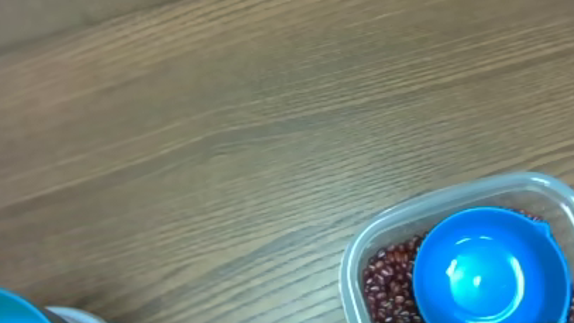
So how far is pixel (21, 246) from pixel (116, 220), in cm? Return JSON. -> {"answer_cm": 8}
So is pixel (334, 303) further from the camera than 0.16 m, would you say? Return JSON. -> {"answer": true}
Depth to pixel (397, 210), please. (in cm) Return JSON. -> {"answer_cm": 28}
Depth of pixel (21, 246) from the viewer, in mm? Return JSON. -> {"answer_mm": 387}
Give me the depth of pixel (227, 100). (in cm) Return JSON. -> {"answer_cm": 41}
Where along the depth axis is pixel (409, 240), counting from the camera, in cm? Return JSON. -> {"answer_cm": 30}
